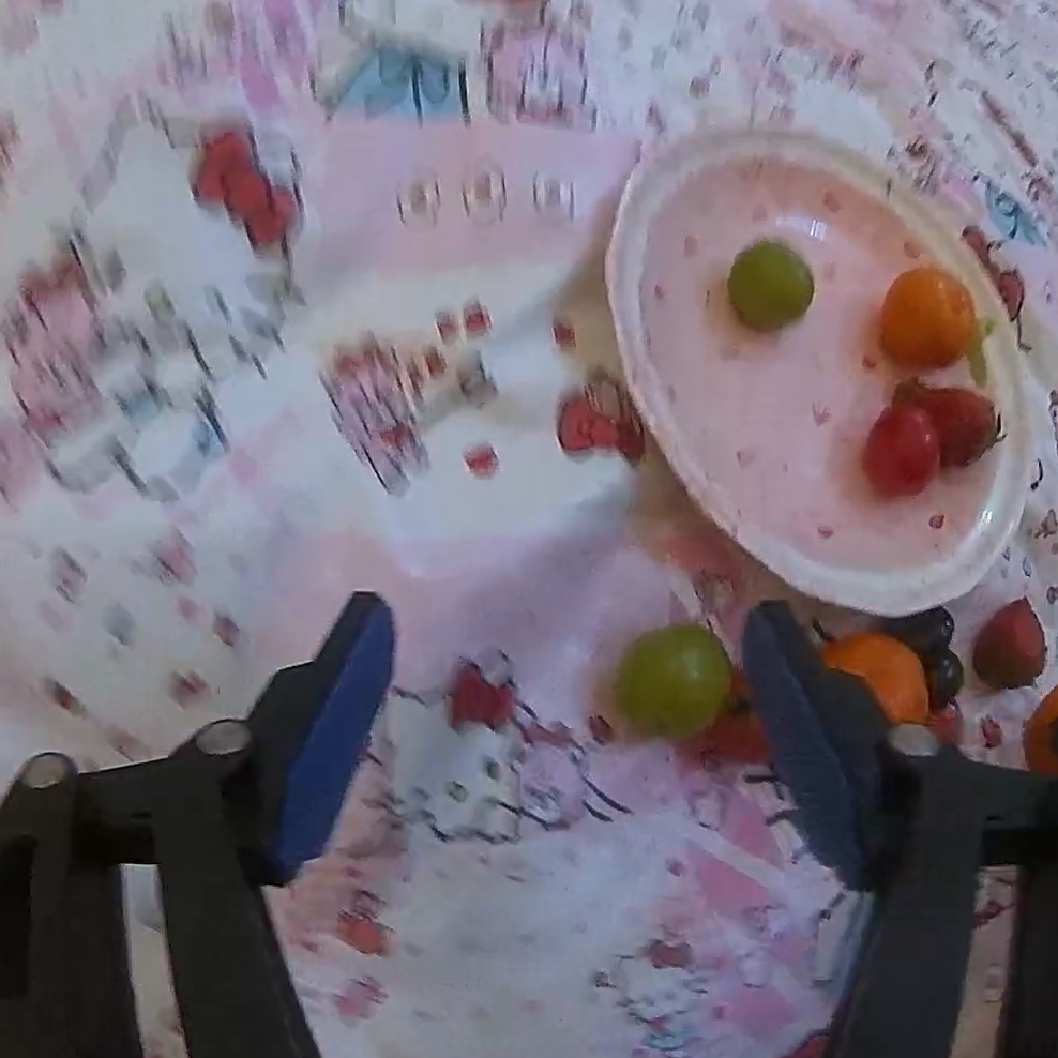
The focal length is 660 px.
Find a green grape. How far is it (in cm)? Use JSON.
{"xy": [767, 275], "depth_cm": 21.8}
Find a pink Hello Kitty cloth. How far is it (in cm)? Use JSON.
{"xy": [208, 314], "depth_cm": 17.6}
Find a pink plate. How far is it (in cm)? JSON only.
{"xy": [761, 421], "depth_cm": 22.4}
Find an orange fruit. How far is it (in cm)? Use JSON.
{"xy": [927, 323], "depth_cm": 22.8}
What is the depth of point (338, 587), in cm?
15.4
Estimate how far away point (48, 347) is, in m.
0.153
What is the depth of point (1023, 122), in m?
0.333
